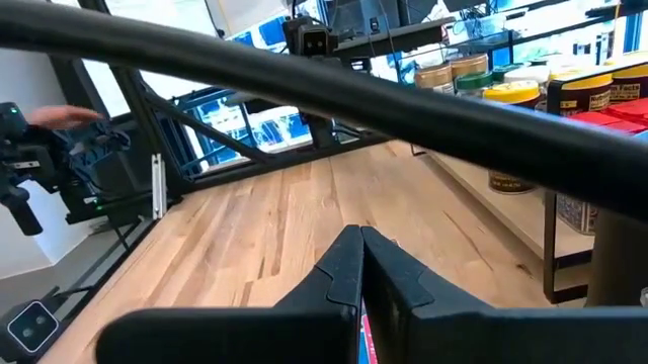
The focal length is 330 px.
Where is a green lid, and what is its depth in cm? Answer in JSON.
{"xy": [471, 81], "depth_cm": 42.0}
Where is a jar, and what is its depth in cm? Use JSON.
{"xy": [518, 94], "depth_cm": 31.0}
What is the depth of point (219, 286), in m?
0.406
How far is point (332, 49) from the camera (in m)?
0.589
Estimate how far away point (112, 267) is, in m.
0.524
